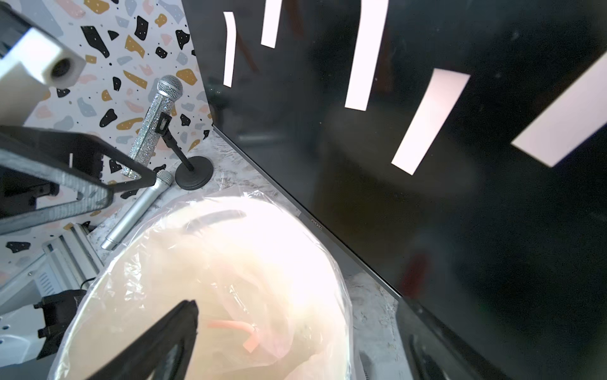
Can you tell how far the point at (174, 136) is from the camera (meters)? 0.709 m
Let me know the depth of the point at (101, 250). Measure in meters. 0.563 m
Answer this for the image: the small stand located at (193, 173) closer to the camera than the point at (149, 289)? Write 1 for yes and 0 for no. 0
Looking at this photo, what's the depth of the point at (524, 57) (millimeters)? 110 mm
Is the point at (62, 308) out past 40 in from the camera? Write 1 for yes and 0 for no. 0
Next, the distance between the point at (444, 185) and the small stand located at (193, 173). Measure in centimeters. 64.7 cm
